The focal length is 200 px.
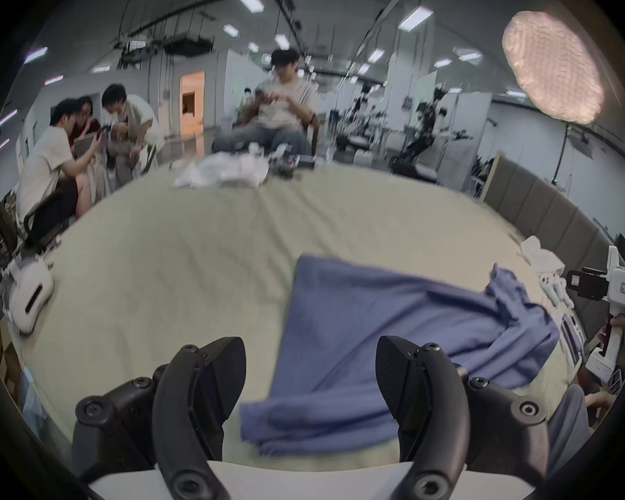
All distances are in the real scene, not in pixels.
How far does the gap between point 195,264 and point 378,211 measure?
47.4cm

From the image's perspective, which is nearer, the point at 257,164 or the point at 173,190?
the point at 173,190

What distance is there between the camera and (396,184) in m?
0.812

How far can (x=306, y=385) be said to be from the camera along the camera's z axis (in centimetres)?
17.9

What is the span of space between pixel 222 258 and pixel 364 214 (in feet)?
1.192

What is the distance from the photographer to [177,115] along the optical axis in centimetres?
465.1

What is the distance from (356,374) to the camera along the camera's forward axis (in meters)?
0.192

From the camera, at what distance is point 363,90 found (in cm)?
301.1

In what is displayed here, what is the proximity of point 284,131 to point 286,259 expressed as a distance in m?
1.073

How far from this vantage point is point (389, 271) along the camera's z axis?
338 mm

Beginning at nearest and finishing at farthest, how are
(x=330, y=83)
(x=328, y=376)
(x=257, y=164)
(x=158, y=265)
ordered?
(x=328, y=376) → (x=158, y=265) → (x=257, y=164) → (x=330, y=83)

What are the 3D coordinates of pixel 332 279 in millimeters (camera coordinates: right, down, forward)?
(31, 46, 305)

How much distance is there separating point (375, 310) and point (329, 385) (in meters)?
0.128

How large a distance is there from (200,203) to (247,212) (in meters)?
0.144

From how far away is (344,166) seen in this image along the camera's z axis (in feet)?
2.958

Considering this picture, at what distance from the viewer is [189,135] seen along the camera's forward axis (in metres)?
4.762

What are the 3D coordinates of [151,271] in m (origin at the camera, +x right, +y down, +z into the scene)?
(-0.276, 0.036, 0.262)

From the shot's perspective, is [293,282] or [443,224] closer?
[293,282]

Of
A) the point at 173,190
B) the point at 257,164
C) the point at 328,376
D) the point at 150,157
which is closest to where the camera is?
the point at 328,376

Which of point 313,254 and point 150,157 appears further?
point 150,157

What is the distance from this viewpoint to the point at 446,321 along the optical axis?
10.32 inches

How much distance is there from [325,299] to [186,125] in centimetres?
787.8

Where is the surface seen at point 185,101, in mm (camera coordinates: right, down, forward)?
(-4330, -5105, 4540)
